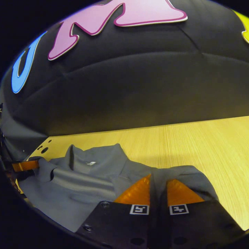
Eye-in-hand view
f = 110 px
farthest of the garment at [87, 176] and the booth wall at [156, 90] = booth wall
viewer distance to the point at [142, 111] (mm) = 310
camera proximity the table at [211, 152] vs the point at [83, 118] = table at [211, 152]
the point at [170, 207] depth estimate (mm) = 53
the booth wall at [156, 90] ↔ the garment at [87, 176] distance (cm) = 27.5
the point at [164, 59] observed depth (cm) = 18.8
